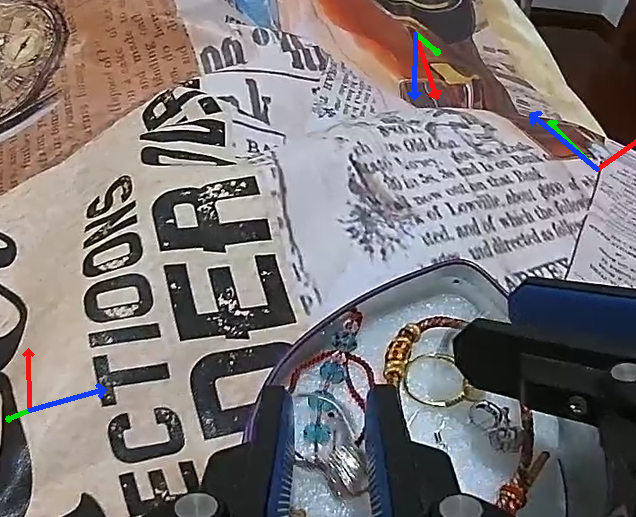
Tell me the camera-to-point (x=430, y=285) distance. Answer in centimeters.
Approximately 16.7 cm
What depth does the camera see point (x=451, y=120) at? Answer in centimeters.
Approximately 27.5 cm
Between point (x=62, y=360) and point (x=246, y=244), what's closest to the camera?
Point (x=62, y=360)
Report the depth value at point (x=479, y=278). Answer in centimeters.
Approximately 16.9 cm
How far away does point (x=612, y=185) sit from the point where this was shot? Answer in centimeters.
Approximately 26.0 cm
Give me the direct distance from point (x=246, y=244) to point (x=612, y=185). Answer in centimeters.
Approximately 19.5 cm
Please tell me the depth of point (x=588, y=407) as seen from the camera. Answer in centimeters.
Approximately 9.8 cm
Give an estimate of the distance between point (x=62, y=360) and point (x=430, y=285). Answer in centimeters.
Approximately 11.6 cm
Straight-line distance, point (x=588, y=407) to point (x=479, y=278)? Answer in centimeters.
Approximately 7.5 cm
